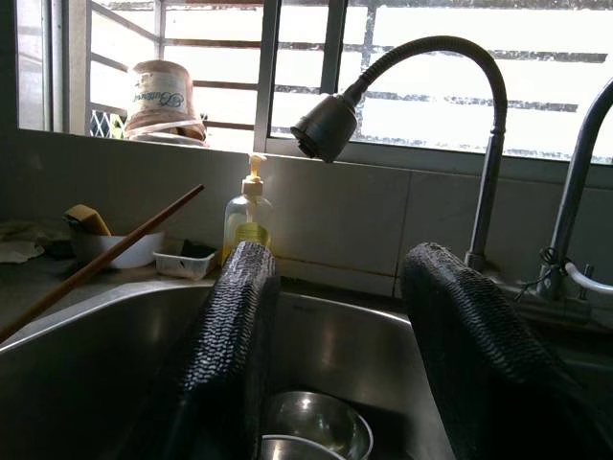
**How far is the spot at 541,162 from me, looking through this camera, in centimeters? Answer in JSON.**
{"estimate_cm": 56.9}

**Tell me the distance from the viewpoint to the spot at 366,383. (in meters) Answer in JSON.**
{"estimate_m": 0.518}

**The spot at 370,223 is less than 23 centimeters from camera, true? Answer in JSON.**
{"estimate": false}

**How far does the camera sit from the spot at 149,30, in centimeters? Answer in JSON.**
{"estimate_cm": 103.1}

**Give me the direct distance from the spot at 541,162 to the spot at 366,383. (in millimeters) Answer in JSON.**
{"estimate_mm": 406}

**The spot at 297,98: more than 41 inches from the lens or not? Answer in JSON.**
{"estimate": false}

